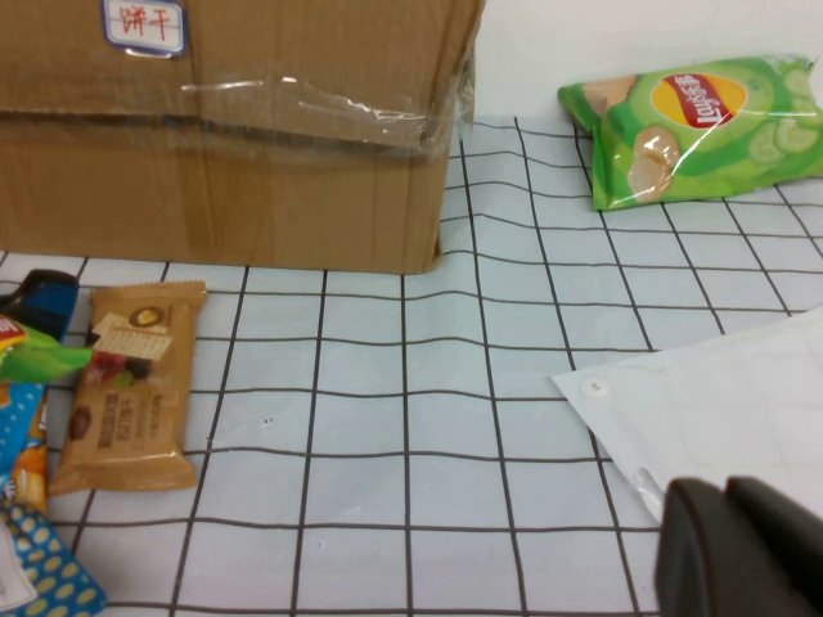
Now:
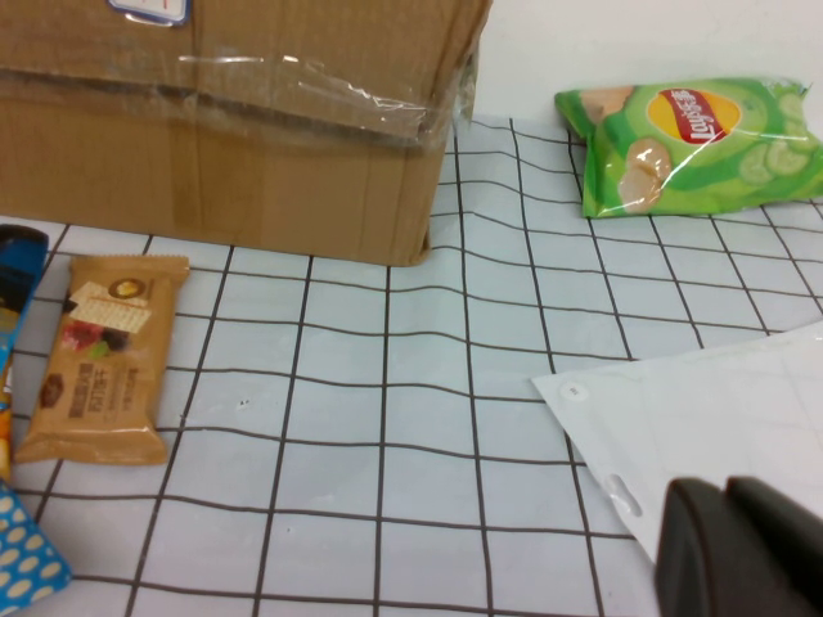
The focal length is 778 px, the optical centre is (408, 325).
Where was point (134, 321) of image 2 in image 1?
[156, 349]
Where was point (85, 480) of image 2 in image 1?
[118, 507]
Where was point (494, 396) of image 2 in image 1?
[515, 397]
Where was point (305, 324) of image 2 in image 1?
[323, 339]
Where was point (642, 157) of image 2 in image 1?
[649, 145]
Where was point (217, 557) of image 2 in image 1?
[251, 575]
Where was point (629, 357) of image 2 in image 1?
[649, 349]
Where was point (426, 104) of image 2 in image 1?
[426, 113]
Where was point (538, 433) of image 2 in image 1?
[561, 432]
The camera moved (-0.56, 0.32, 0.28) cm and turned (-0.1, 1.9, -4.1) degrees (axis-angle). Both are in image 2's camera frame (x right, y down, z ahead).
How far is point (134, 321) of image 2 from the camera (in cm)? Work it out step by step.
Match in image 1: (156, 349)
Lens distortion: small
Without the rotation = (156, 349) rotated by (0.1, -1.9, 4.1) degrees = (126, 329)
Disparity in x = 126 - 134 = -8 px, too small to triangulate
Depth: about 39.6 cm
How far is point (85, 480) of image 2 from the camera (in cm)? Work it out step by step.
Match in image 1: (118, 507)
Lens distortion: small
Without the rotation = (118, 507) rotated by (0.1, -1.9, 4.1) degrees = (76, 486)
Disparity in x = 76 - 85 = -9 px, too small to triangulate
Depth: about 34.3 cm
